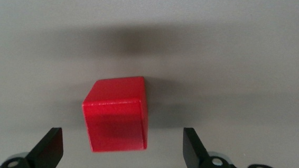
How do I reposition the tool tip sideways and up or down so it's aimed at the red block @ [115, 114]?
0.6 centimetres to the left, 1.5 centimetres up
